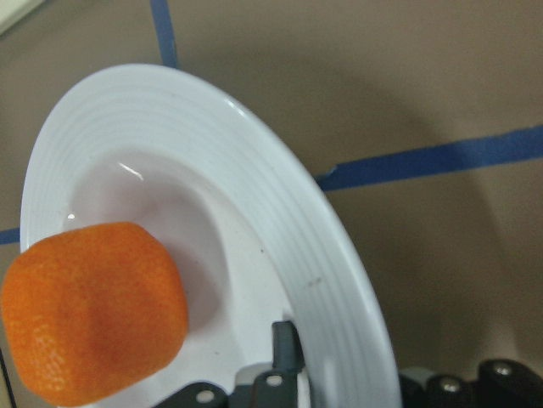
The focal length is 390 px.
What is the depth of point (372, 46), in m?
0.141
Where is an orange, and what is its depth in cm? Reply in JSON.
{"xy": [92, 310], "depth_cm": 14.3}
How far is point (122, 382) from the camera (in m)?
0.151
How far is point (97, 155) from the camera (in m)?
0.162
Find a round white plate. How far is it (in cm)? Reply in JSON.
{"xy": [255, 212], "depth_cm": 11.6}
